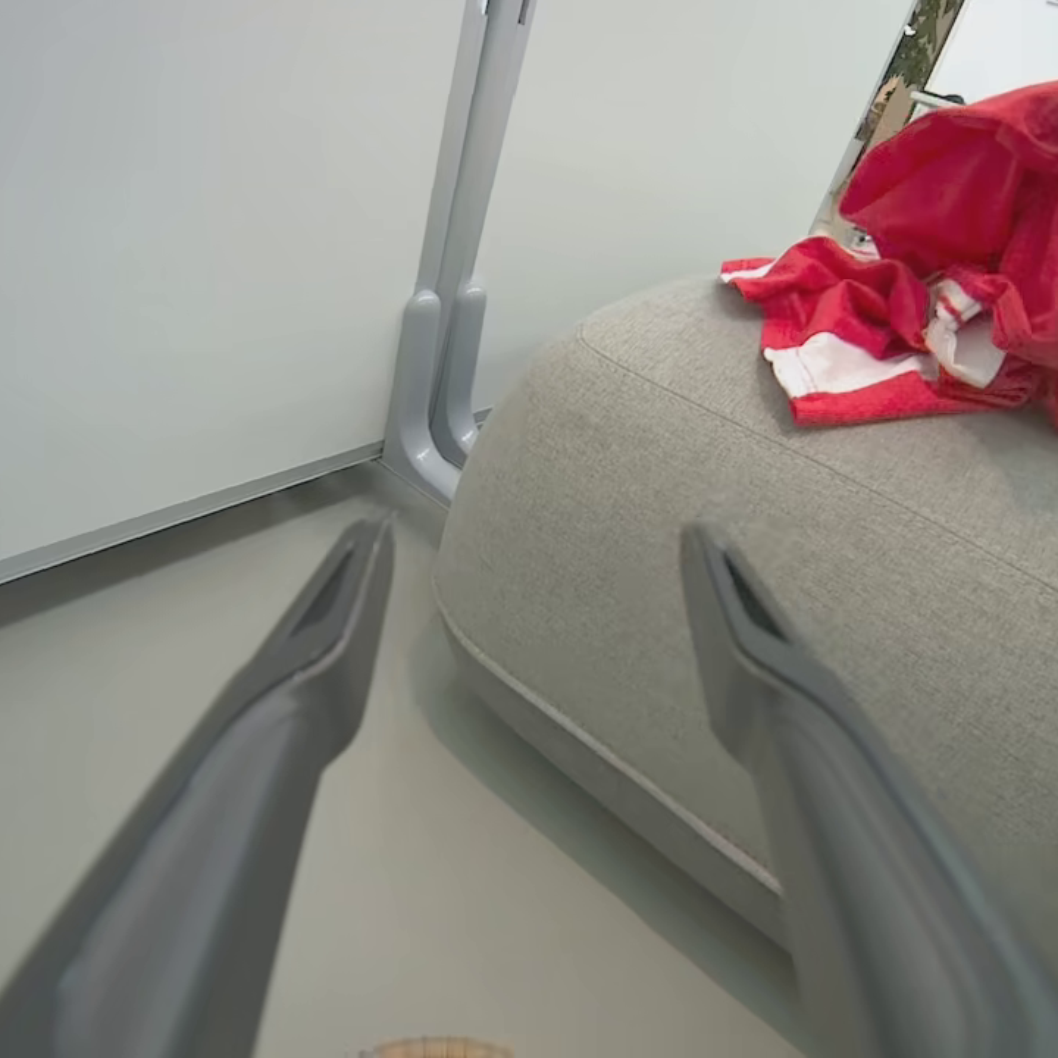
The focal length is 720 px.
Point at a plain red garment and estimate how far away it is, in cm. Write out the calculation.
Pixel: (1001, 207)
Opposite edges: (934, 112), (1011, 403)
Size in the image = sqrt((1011 - 934)^2 + (403 - 112)^2) = 301 px
Actual size ≈ 15.2 cm
Depth = focal length * actual size / size in the image = 720 * 15.2 / 301 = 36.4 cm
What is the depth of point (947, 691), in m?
0.310
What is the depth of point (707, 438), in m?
0.362
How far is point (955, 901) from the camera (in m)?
0.055
